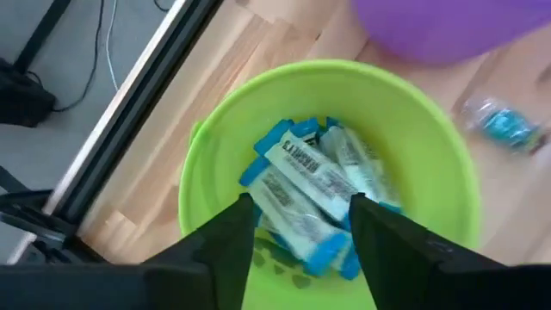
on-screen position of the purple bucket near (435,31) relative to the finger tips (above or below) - Above.
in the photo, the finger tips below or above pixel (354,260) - Above.
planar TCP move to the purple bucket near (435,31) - Right by 3.3 inches, up by 2.8 inches.
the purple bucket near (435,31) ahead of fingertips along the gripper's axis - 3.4 inches.
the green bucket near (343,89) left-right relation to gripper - Right.
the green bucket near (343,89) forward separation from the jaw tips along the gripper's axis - 2.7 inches.
